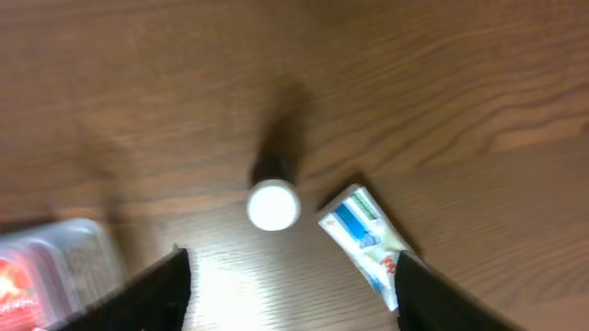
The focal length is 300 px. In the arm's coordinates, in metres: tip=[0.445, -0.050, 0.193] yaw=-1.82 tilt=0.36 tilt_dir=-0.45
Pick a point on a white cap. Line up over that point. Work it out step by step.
White cap: at (272, 201)
Where the gripper would land: (281, 210)
Error right in the image ≈ -0.005 m
Error up in the image ≈ 0.005 m
Image right, in the arm's axes = (cos(yaw), sin(yaw)) = (cos(-1.82), sin(-1.82)) = (-0.247, -0.969)
Image up, in the arm's axes = (-sin(yaw), cos(yaw)) = (0.969, -0.247)
Move = error right × image right + error up × image up = -0.005 × (-0.247, -0.969) + 0.005 × (0.969, -0.247) = (0.006, 0.004) m
Goal = tip + move = (0.445, -0.050) + (0.006, 0.004) = (0.451, -0.046) m
Distance to move = √(0.006² + 0.004²) = 0.007 m
Lined up before moving (within 0.02 m)? 0.007 < 0.02, so yes
